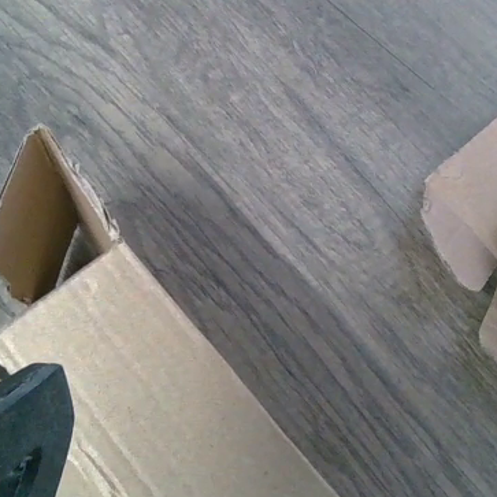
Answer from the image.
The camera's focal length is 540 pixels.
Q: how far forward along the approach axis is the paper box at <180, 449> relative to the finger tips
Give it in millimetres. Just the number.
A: 31
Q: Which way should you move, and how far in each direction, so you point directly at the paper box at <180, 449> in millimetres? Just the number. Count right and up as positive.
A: -32, -51
